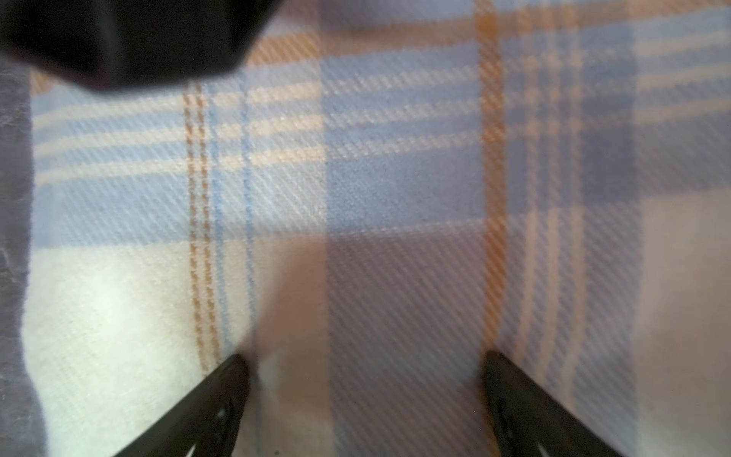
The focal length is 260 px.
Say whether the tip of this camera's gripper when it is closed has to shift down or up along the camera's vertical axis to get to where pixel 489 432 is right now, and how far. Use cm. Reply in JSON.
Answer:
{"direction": "down", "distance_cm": 2.3}

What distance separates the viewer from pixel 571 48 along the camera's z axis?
88 millimetres

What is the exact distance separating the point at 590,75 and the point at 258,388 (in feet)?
0.524

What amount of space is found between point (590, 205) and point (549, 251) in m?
0.020

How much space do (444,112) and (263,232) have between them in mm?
76

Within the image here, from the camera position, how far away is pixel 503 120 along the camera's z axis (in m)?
0.090

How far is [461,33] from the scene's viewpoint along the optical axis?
88 mm

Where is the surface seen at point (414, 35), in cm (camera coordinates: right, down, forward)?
(1.8, -6.1, 8.8)

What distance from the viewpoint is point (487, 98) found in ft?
0.292

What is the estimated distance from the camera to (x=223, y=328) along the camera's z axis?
0.317 ft

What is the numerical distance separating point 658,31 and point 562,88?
35mm

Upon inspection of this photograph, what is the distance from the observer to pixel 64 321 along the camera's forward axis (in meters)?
0.093

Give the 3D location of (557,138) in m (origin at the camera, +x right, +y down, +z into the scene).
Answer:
(0.069, -0.028, 0.090)

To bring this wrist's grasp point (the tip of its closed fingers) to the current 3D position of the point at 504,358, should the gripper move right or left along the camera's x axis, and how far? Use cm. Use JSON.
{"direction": "right", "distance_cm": 4.9}

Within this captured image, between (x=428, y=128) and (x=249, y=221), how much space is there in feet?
0.230

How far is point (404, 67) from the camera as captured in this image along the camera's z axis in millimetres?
88

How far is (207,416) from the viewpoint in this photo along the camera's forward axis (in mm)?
74

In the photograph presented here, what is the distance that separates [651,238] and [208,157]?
0.161m

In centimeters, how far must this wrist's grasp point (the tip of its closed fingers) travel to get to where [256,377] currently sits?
4.1

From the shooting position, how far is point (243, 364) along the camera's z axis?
0.094 meters

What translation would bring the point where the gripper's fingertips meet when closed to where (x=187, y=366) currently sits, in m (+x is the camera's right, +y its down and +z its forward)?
(-0.066, -0.001, 0.002)

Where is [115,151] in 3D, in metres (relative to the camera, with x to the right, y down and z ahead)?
(-0.086, -0.024, 0.090)
